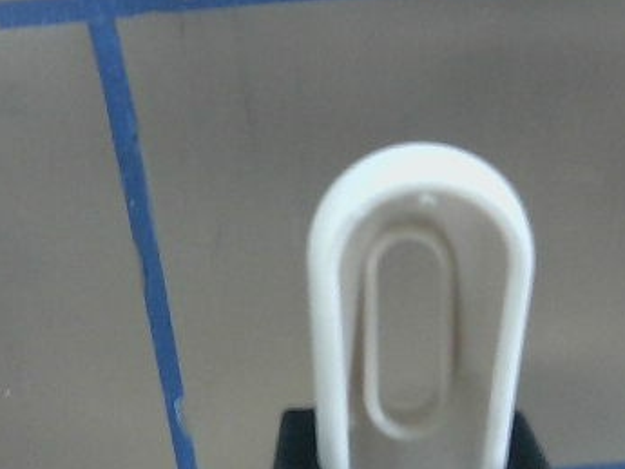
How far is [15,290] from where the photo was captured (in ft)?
1.150

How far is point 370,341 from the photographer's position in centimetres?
14.4

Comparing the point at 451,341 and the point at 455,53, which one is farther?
the point at 455,53

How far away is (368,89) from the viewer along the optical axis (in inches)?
12.54

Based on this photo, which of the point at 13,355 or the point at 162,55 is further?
the point at 13,355

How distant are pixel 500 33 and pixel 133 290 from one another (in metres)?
0.179

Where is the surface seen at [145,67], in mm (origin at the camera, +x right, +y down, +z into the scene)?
(-62, -62, 315)

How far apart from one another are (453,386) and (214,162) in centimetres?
20.3

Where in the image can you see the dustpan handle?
(417,359)

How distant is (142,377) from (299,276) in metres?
0.084

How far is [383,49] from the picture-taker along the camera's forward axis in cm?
31.3

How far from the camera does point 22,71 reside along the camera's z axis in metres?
0.316

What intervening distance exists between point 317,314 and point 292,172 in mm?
208

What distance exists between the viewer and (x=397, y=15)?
1.010 ft

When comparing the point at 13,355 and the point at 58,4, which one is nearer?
the point at 58,4

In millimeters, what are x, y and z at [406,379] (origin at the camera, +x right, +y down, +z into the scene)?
(43, 66, 375)

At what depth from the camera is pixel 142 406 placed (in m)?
0.372

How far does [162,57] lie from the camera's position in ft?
1.029
